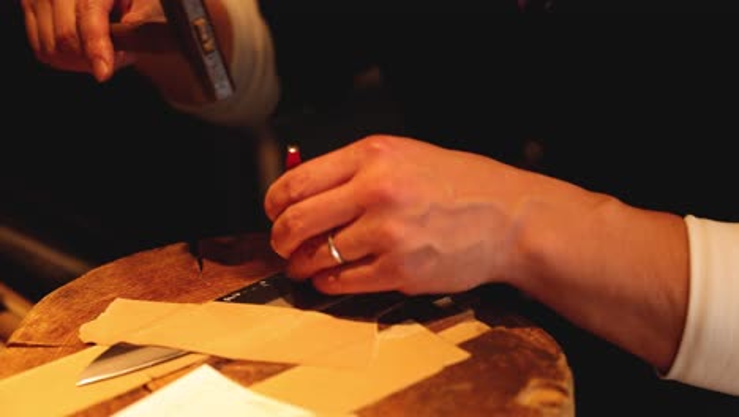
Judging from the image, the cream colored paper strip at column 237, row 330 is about 0.13 m long.
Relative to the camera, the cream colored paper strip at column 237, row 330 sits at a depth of 0.45 m.
